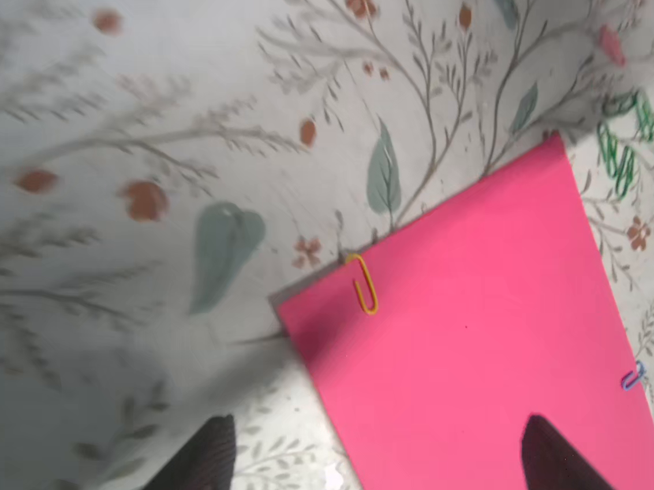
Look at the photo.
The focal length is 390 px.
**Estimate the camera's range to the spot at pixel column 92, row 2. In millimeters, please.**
Maybe 111mm.

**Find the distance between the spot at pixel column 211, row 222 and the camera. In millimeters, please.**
123mm.

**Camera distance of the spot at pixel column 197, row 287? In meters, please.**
The spot at pixel column 197, row 287 sits about 0.12m away.

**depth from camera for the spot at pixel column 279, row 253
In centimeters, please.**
13cm or so.

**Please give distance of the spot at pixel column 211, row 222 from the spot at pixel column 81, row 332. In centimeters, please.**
4cm or so.

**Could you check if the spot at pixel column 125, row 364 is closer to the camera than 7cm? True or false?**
false

